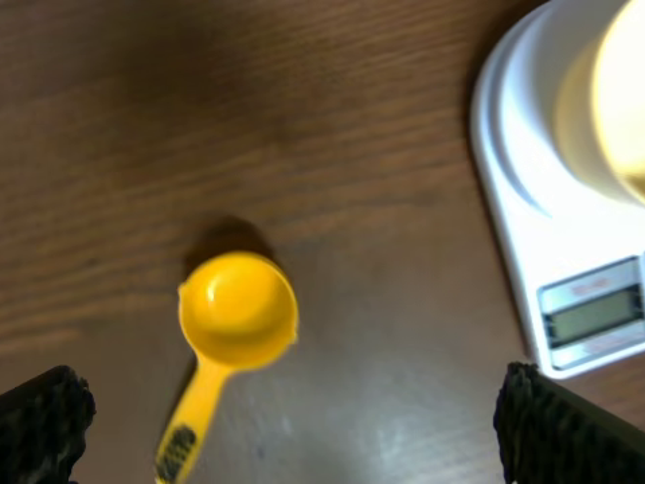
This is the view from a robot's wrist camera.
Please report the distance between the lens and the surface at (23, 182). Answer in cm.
25.3 cm
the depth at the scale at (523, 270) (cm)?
26.7 cm
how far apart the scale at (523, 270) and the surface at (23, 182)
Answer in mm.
306 mm
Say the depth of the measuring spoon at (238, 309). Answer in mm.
265 mm
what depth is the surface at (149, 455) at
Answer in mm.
262 mm
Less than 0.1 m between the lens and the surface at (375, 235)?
no
